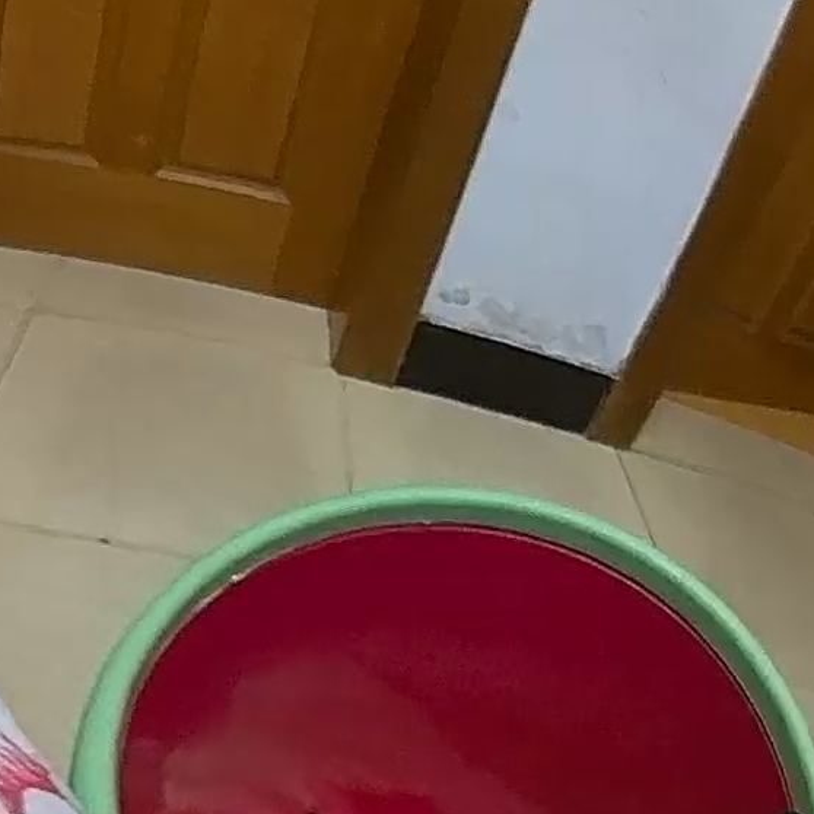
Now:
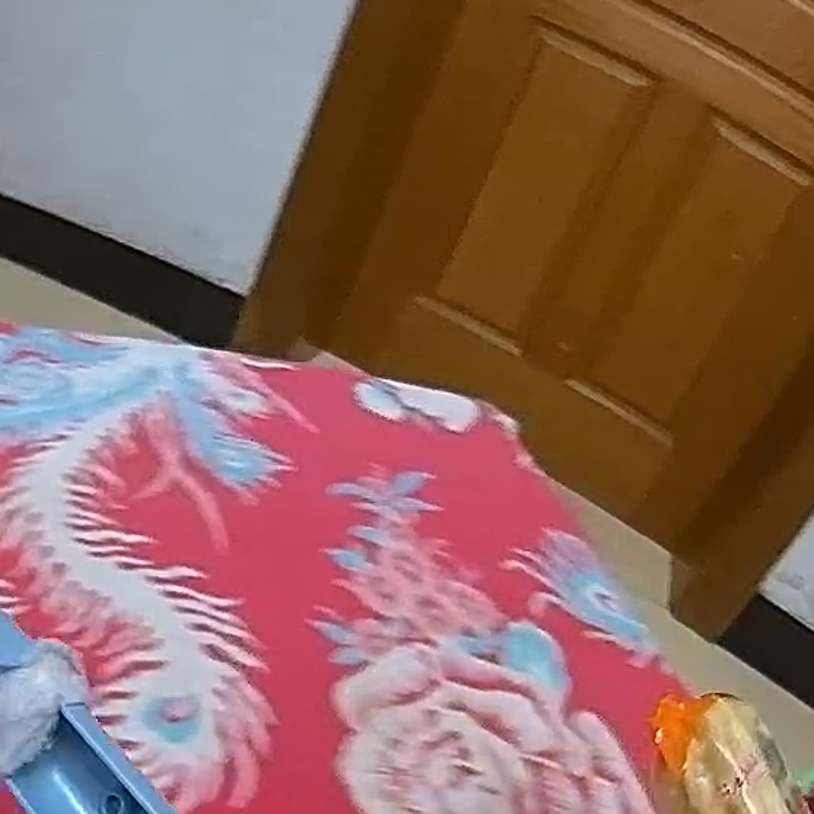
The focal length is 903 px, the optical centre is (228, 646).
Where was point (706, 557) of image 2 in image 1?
[356, 301]
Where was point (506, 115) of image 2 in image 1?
out of view
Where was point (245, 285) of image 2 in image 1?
out of view
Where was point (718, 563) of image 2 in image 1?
[368, 303]
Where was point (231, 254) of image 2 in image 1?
out of view
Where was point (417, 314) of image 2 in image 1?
out of view
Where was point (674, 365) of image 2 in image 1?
[262, 119]
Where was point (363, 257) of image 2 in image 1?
out of view
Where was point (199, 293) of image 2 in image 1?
out of view
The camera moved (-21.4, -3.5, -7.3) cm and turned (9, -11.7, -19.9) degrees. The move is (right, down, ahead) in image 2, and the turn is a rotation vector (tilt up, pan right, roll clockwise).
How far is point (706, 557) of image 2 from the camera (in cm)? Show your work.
Match in image 1: (356, 301)
Lens distortion: too large to triangulate
Depth by eye ≈ 136.7 cm
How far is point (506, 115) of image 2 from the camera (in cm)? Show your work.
Match in image 1: out of view, so can't triangulate
Depth by eye ≈ 125.7 cm
